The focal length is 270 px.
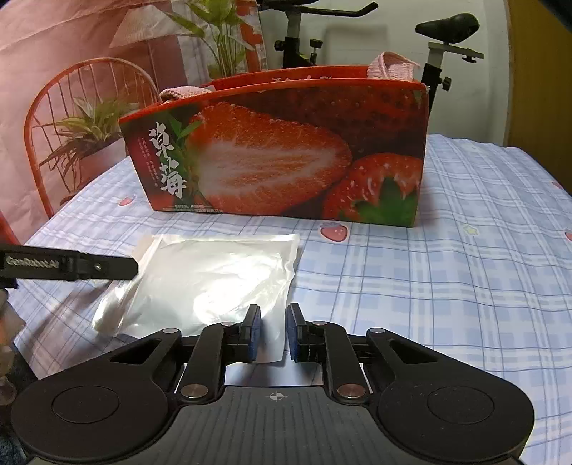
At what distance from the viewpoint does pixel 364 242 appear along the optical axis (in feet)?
0.696

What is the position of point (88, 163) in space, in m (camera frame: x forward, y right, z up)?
(0.529, -0.473, 0.218)

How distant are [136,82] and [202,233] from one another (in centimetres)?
60.4

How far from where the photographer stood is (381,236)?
214mm

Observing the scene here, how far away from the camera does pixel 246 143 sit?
0.701ft

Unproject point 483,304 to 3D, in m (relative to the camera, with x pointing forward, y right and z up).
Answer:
(0.138, 0.143, -0.038)

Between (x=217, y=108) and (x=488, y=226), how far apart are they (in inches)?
10.72

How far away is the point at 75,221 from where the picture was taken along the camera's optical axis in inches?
14.02

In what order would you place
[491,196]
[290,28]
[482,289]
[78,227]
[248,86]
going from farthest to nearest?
[290,28] → [78,227] → [491,196] → [248,86] → [482,289]

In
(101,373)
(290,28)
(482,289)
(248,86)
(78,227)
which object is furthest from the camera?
(290,28)

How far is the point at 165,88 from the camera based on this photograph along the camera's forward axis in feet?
2.059

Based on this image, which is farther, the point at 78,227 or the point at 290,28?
the point at 290,28

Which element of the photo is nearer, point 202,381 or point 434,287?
point 202,381

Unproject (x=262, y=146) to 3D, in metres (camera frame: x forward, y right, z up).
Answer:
(0.212, -0.010, 0.086)

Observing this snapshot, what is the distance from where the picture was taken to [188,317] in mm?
158

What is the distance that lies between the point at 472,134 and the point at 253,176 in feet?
3.941

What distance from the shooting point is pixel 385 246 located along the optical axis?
204 mm

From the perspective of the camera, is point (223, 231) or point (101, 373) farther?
point (223, 231)

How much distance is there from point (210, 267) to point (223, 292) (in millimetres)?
25

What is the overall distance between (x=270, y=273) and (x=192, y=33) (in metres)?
0.852

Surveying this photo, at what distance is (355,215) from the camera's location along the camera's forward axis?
22.9cm

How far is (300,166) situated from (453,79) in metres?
1.146

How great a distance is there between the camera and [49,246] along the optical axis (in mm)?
312
